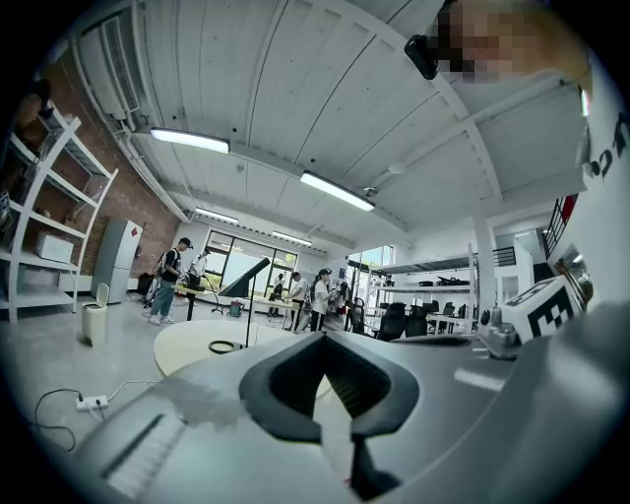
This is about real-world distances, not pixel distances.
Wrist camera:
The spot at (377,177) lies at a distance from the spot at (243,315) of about four hundred twenty-five centimetres.
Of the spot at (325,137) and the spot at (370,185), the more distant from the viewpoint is the spot at (370,185).
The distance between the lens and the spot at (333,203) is two hundred fifty-six centimetres.
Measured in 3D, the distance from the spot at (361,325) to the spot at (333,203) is two hundred eight centimetres.
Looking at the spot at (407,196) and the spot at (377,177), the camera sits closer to the spot at (377,177).
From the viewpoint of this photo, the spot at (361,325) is two hundred five centimetres away.
